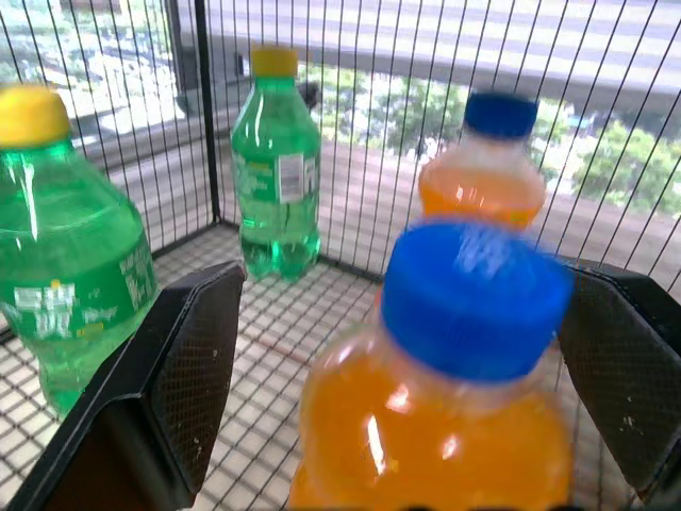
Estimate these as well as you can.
depth of the spot at pixel column 166, row 362
Answer: 2.5 inches
the depth at the spot at pixel column 312, row 251?
Answer: 13.9 inches
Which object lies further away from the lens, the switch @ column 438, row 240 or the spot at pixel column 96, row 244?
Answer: I don't see a switch.
